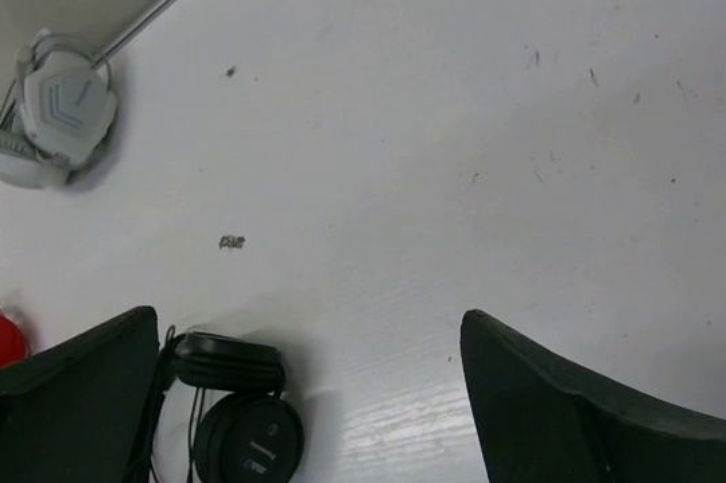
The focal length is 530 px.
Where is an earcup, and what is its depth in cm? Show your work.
Location: (248, 447)
Edge pixels: (194, 442), (299, 459)
Apparent size = sqrt((299 - 194)**2 + (459 - 442)**2) = 106 px
Real size ~ 6.8 cm
Depth = focal length * real size / apparent size = 530 * 6.8 / 106 = 34.0 cm
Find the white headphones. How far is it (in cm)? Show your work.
Location: (55, 116)
Edge pixels: (18, 186), (85, 44)
Apparent size = sqrt((85 - 18)**2 + (186 - 44)**2) = 157 px
Real size ~ 16.9 cm
Depth = focal length * real size / apparent size = 530 * 16.9 / 157 = 57.1 cm
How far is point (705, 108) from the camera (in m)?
0.27
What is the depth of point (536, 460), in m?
0.10
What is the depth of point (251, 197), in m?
0.44
